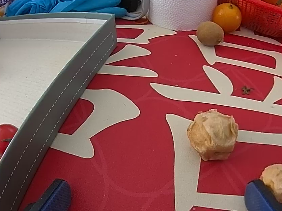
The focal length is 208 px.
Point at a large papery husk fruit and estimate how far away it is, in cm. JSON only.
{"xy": [212, 134], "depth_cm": 10.8}
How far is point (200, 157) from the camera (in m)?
0.125
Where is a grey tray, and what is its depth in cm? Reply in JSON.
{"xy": [82, 81], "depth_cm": 14.9}
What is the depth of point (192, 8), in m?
0.193
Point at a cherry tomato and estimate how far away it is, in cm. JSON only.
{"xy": [3, 139], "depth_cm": 10.7}
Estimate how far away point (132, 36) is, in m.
0.207
